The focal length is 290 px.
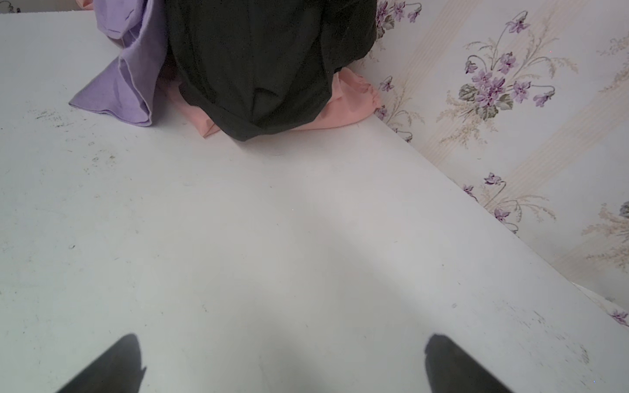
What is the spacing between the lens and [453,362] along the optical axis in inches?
3.32

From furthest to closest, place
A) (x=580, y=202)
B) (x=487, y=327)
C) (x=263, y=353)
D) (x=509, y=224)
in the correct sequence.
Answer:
1. (x=509, y=224)
2. (x=580, y=202)
3. (x=487, y=327)
4. (x=263, y=353)

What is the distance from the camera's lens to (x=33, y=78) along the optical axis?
0.981ft

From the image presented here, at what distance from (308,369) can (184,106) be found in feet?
1.010

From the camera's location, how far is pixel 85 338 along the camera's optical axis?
19.2cm

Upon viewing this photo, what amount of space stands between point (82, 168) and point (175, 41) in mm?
157

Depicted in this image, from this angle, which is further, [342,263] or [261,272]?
[342,263]

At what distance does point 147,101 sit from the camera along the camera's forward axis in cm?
30.4

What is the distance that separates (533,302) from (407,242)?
6.32 inches

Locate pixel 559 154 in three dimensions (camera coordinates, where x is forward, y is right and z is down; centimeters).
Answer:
(42.7, 32.0, -5.4)

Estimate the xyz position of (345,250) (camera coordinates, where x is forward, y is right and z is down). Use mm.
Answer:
(322, 31, 53)

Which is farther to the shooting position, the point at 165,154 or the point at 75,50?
the point at 75,50

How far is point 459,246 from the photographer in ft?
1.286

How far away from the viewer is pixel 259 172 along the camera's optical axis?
0.343 m

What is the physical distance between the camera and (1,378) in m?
0.165

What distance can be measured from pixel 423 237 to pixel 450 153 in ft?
0.604

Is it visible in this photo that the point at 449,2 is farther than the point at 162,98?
Yes

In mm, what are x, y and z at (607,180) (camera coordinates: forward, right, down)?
(409, 361, -21)

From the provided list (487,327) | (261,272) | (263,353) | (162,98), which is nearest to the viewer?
(263,353)

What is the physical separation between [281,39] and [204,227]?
0.181 meters

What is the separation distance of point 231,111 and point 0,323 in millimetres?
238

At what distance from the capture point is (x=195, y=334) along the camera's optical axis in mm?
221

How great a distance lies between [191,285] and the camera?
240mm
